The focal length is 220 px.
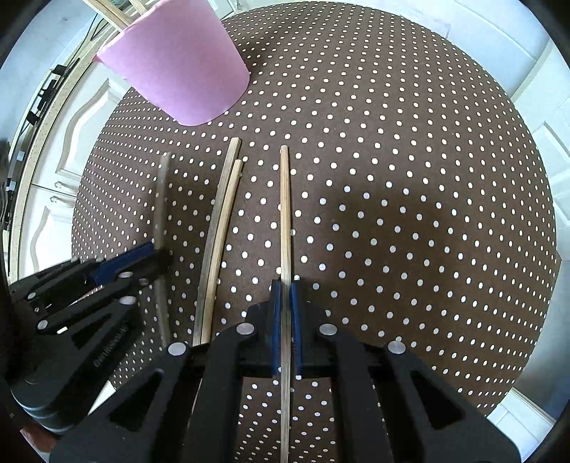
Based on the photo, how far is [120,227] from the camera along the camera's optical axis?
16.4 cm

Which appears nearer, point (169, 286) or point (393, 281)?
point (393, 281)

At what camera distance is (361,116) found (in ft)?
0.407

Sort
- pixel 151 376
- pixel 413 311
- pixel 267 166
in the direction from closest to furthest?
pixel 151 376 → pixel 413 311 → pixel 267 166

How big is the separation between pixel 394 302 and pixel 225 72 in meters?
0.184

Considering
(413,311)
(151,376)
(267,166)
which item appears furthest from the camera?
(267,166)

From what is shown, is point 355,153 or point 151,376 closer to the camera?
point 151,376

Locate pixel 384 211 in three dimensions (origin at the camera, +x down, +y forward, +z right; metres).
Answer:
(-0.012, 0.114, 0.056)

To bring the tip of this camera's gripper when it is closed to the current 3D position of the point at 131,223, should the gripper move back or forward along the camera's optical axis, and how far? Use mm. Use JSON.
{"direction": "forward", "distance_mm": 31}

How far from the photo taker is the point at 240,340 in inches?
2.60

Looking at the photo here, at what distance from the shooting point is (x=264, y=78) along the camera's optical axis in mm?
146

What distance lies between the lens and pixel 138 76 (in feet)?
0.296

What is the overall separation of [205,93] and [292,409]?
8.80 inches

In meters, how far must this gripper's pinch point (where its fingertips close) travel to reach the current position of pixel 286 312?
0.022

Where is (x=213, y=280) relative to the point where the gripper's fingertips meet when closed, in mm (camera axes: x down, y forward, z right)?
(-7, 2, -46)

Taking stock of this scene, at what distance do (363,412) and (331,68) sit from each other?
19.9 centimetres

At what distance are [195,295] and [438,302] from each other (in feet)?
0.500

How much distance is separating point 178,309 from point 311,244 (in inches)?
4.09

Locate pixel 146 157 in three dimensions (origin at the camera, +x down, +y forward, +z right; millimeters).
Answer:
(-70, 166, -129)

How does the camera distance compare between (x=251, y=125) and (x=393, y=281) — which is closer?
(x=393, y=281)

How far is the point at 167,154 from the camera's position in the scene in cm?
15.9

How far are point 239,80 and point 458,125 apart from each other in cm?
16.8

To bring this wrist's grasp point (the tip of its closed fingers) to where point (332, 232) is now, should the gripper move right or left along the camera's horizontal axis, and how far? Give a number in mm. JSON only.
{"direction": "right", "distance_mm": 26}

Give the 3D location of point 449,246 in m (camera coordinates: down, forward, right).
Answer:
(0.008, 0.102, 0.096)

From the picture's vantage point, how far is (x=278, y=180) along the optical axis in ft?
0.430

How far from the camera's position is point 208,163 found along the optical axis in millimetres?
146

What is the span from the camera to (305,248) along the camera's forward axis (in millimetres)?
122
